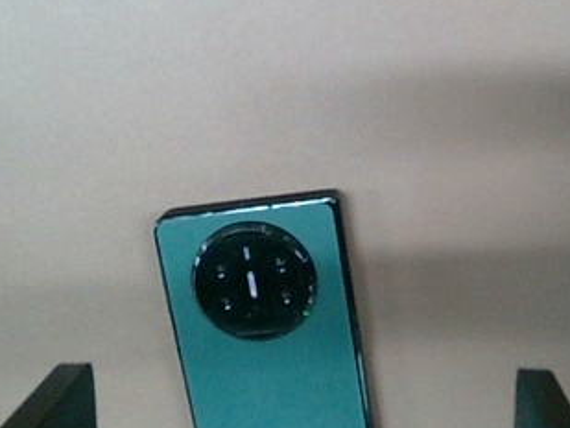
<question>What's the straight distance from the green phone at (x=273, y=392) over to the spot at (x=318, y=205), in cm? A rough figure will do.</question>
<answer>8 cm</answer>
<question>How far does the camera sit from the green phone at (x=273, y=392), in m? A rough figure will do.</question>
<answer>0.29 m</answer>
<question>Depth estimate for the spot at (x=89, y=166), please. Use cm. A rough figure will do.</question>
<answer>29 cm</answer>
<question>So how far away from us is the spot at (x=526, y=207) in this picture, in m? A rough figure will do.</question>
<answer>0.26 m</answer>
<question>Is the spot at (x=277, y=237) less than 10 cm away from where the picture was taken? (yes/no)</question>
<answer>No</answer>
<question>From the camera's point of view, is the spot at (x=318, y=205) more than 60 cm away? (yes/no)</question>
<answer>No</answer>
